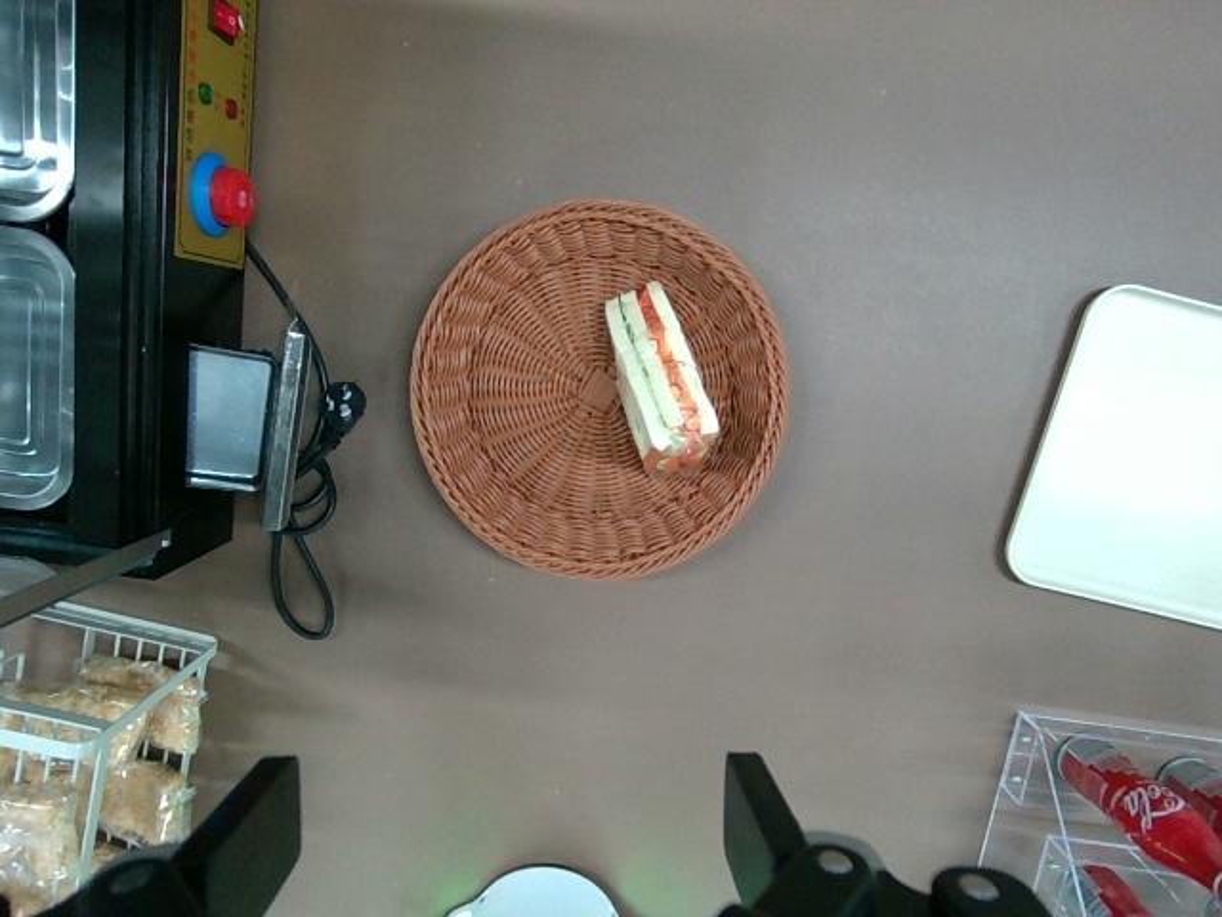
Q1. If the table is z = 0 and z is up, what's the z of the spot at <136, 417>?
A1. Approx. 13.3 cm

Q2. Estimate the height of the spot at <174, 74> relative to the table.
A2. Approx. 12.5 cm

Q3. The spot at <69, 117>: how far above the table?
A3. Approx. 14.1 cm

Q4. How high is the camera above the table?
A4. Approx. 63.1 cm

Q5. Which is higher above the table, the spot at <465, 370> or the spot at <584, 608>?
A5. The spot at <465, 370>

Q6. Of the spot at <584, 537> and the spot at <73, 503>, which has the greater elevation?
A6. The spot at <73, 503>

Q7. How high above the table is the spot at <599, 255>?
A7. Approx. 2.5 cm

